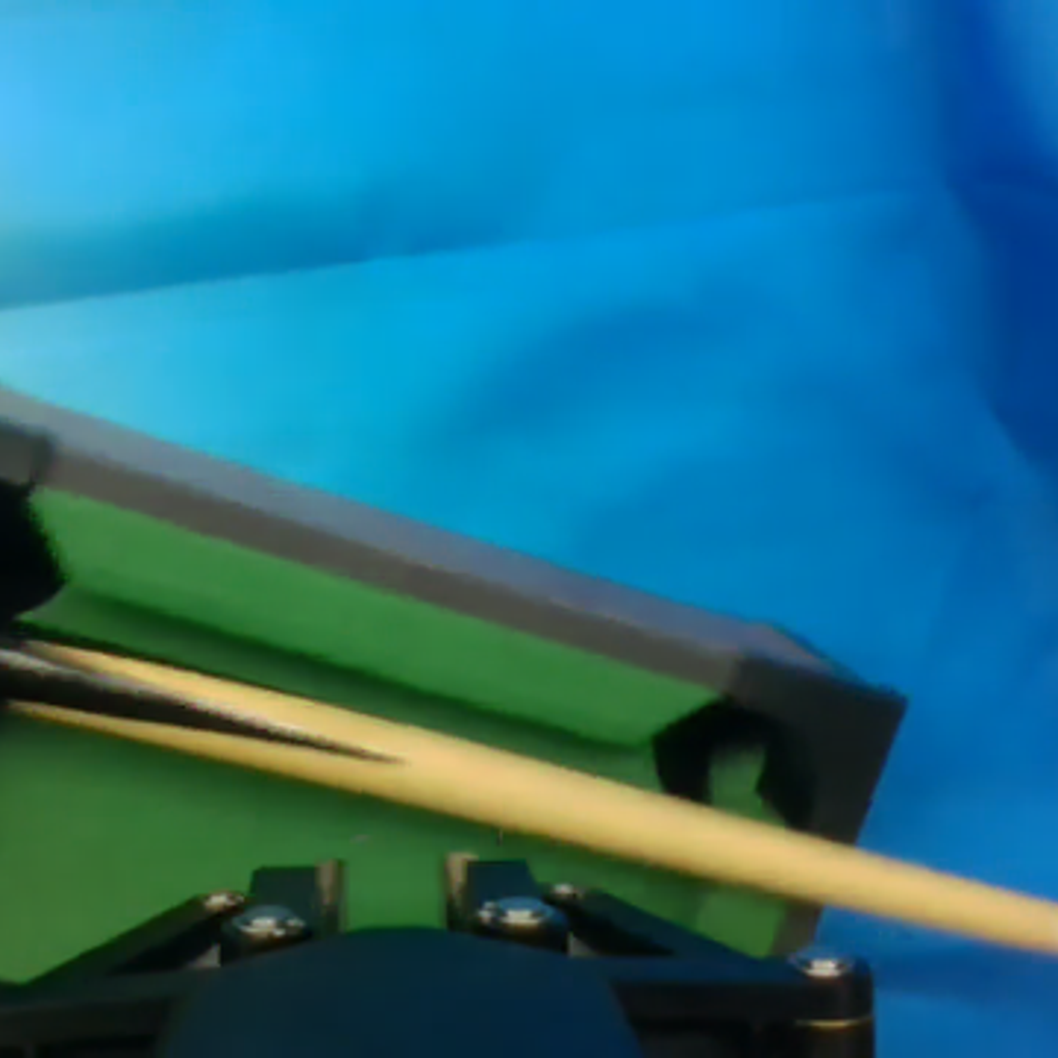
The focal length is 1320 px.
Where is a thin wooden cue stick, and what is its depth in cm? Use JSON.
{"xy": [439, 774], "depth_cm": 27.9}
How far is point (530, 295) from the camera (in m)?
0.349
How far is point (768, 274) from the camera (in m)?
0.353
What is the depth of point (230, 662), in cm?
29.7
